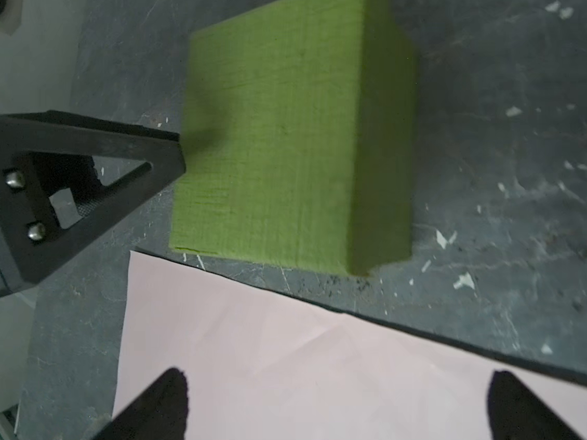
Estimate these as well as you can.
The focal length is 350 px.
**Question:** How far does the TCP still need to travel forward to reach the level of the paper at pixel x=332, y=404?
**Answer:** 8.2 centimeters.

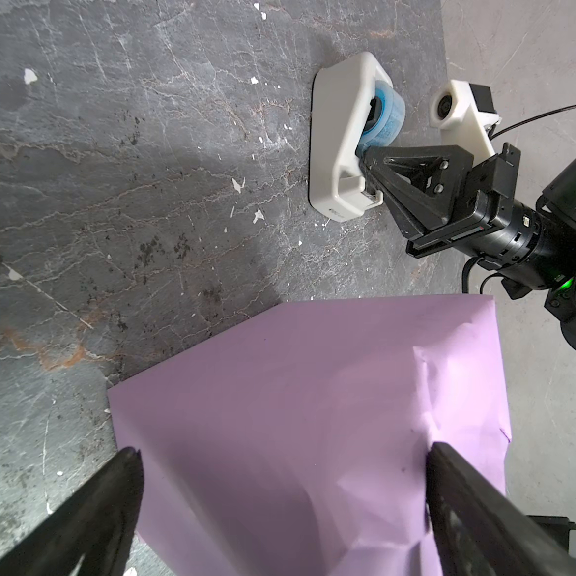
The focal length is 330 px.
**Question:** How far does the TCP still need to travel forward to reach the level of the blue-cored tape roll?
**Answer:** 22.2 centimeters.

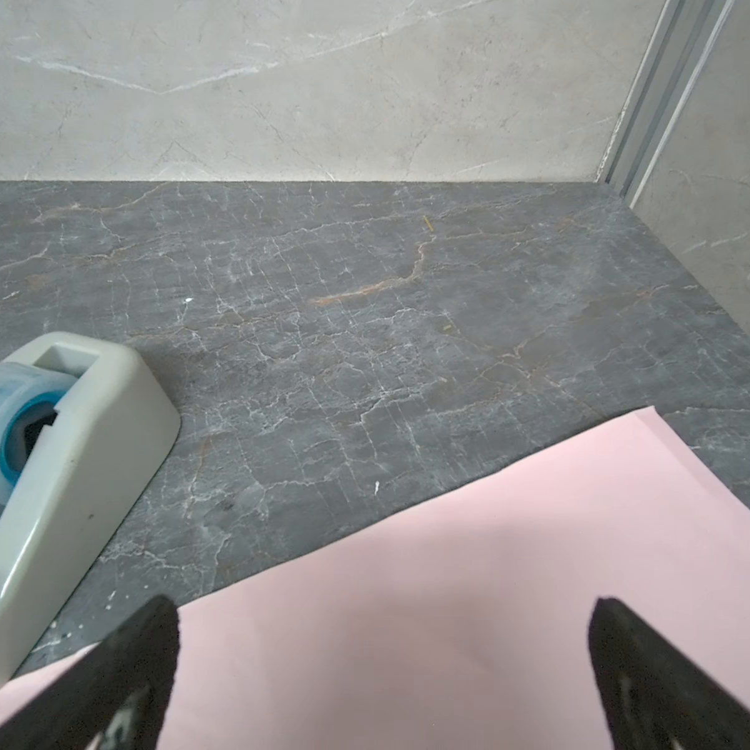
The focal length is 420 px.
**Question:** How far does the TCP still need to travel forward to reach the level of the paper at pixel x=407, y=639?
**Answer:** 3.9 centimeters.

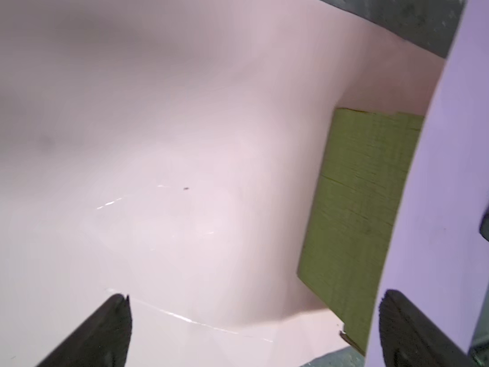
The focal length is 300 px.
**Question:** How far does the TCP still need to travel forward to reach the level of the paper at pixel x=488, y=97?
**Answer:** 10.0 centimeters.

